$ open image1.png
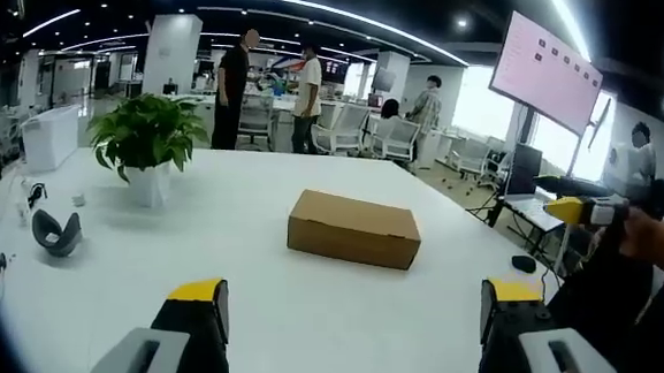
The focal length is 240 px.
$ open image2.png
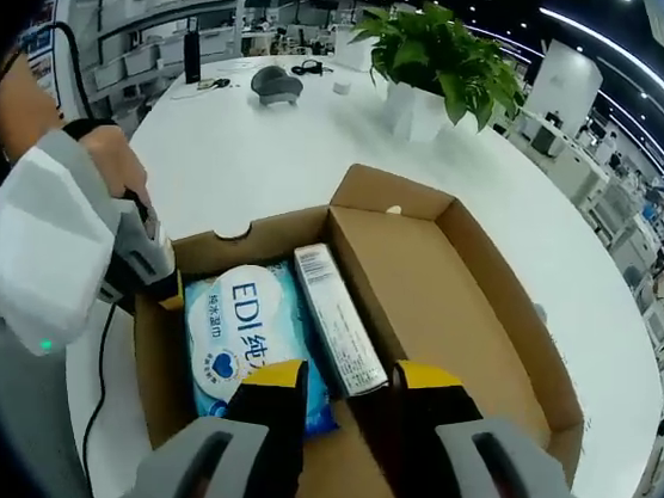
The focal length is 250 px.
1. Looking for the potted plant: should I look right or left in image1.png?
left
